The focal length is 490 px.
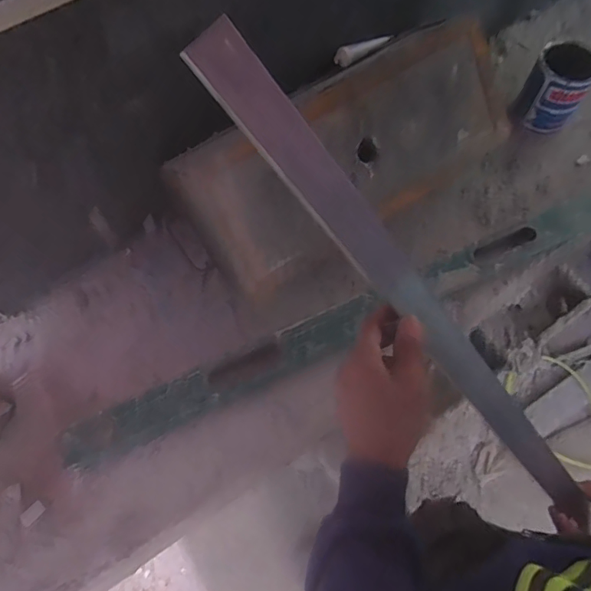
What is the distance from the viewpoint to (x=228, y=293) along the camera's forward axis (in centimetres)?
77.6

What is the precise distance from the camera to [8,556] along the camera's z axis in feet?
2.15

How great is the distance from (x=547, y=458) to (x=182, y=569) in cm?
106.3

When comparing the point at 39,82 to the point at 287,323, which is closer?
the point at 39,82

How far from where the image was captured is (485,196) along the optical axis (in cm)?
84.9

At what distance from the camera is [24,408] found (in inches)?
28.81

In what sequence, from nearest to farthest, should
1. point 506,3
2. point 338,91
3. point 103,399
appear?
point 338,91
point 103,399
point 506,3

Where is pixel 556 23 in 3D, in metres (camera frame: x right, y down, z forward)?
(0.535, -0.558, 0.984)

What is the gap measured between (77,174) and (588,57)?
82.8 centimetres

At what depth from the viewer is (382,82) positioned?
2.218ft

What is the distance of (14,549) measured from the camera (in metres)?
0.66

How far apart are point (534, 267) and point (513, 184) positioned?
0.16 m

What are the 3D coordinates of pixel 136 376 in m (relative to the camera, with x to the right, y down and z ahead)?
(-0.238, 0.121, 0.744)

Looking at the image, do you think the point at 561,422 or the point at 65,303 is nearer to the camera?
the point at 65,303

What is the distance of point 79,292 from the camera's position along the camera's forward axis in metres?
0.80

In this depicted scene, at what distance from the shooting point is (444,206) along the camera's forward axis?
825mm

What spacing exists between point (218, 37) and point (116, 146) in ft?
1.18

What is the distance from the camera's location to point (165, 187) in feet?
2.35

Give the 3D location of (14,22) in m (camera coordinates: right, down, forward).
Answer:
(-0.259, -0.253, 0.449)

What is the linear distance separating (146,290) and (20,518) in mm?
351

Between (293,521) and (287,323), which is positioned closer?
(287,323)

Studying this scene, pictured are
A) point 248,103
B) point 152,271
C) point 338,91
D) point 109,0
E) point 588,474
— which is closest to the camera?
point 248,103

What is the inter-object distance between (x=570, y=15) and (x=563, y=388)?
98.6 cm
